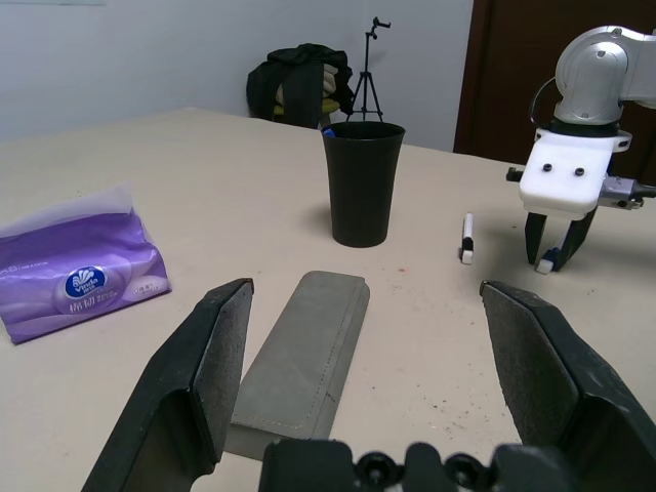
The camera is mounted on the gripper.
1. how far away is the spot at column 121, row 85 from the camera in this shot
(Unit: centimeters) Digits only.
137.6
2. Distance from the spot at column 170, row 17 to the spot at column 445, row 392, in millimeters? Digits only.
1625
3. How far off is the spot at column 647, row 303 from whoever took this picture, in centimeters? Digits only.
32.7
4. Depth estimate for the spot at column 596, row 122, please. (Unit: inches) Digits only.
11.7
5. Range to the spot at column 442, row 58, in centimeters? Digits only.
207.8
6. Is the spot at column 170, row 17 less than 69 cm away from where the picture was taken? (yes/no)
no
